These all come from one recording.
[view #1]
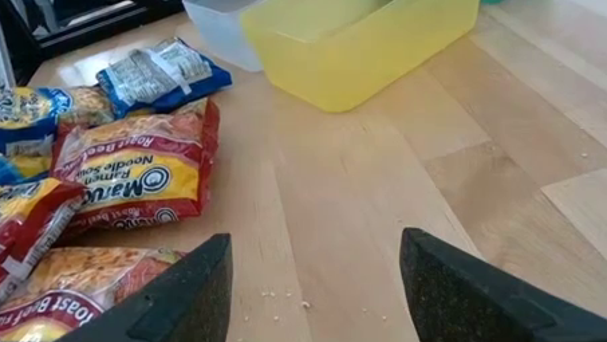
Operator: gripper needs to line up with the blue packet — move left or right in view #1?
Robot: left
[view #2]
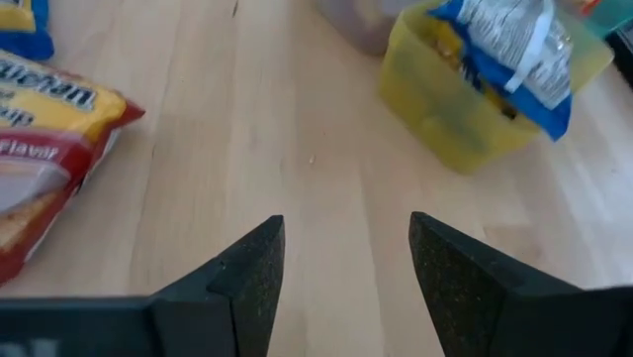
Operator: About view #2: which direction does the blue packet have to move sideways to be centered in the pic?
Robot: left
